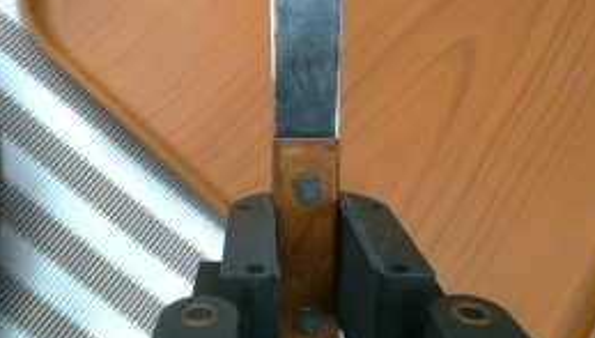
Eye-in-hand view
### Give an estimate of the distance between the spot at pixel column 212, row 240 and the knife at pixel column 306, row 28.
Roughly 11.6 centimeters.

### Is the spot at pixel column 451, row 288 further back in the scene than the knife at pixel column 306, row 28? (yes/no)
yes

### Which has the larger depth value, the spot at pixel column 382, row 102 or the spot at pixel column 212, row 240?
I think the spot at pixel column 382, row 102.

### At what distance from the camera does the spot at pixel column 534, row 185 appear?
The camera is 24.4 centimeters from the spot at pixel column 534, row 185.

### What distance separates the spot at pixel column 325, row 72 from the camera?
Approximately 9.0 centimeters.

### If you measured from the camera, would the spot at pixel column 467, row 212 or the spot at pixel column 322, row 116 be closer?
That's the spot at pixel column 322, row 116.

